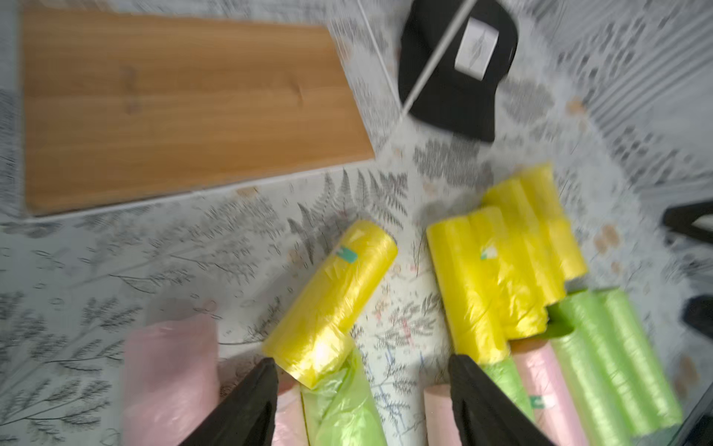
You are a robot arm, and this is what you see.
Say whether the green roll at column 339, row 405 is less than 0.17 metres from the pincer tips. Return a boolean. True
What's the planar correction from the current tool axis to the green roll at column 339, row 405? Left: 0.015 metres, down: 0.095 metres
